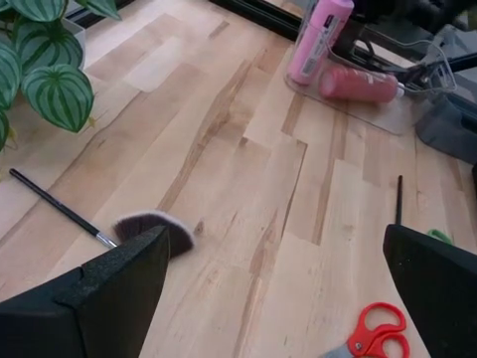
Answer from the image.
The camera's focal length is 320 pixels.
Please work out how wide the red bottle is.
A) 51 millimeters
B) 24 millimeters
C) 107 millimeters
=> A) 51 millimeters
what's the real distance the red bottle @ (356, 85) to the fan brush @ (178, 239)
A) 101 millimeters
B) 200 millimeters
C) 396 millimeters
D) 51 millimeters
=> C) 396 millimeters
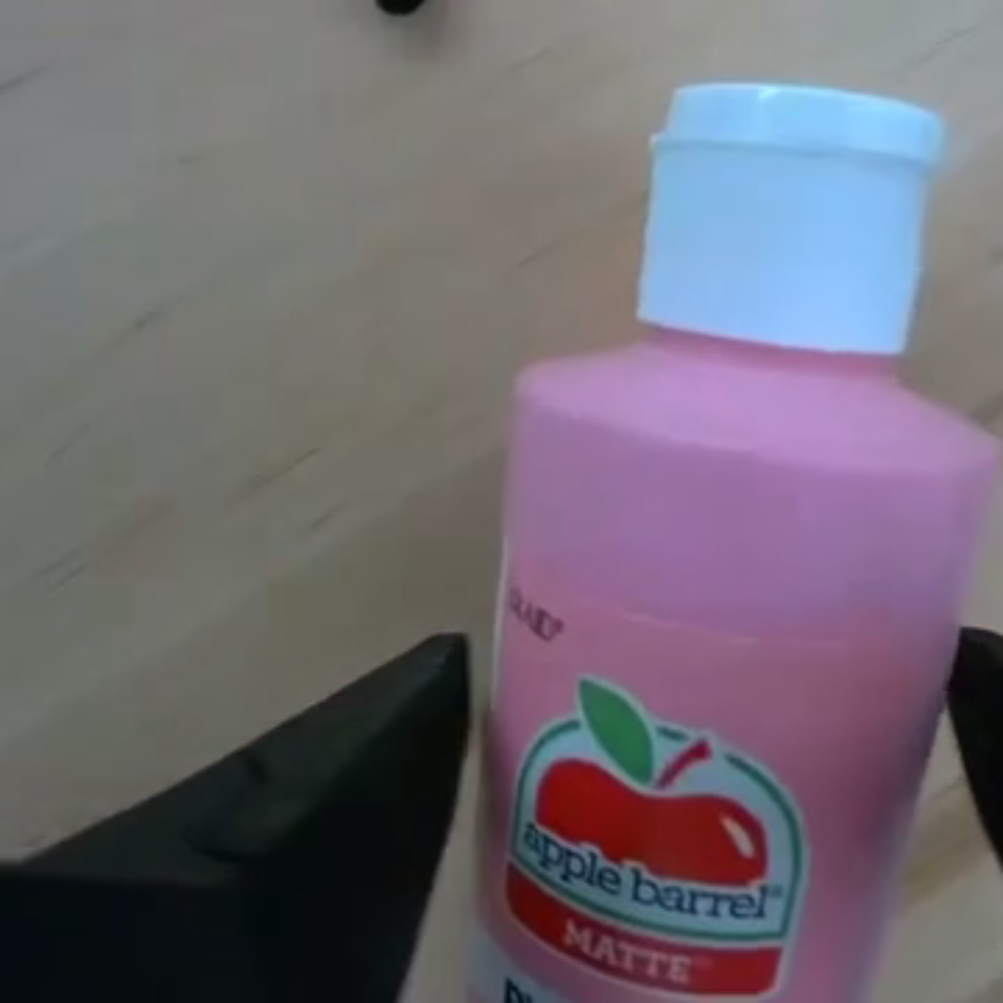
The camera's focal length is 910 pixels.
Please work out how wide the cap is.
A) 12 millimeters
B) 6 millimeters
C) 25 millimeters
=> C) 25 millimeters
